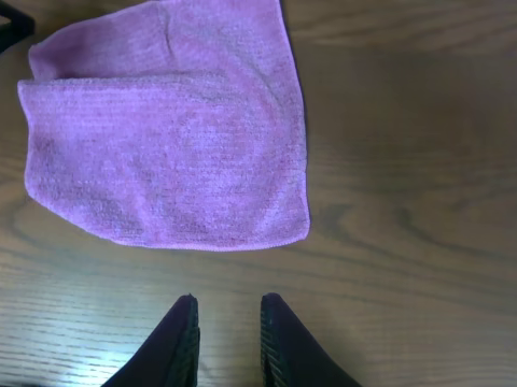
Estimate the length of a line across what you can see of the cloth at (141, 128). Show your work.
True size ≈ 29.0 cm
Endpoints: (29, 134), (302, 120)
Size in pixels = sqrt((302 - 29)^2 + (134 - 120)^2) = 273 px
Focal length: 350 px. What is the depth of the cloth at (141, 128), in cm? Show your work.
Distance from the camera = focal length * true size / size in pixels = 350 * 29.0 / 273 = 37.2 cm
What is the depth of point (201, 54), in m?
0.39
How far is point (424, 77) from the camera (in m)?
0.38
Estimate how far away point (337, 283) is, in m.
0.34
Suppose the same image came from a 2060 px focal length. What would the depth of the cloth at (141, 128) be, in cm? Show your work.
Distance from the camera = focal length * true size / size in pixels = 2060 * 29.0 / 273 = 218.8 cm
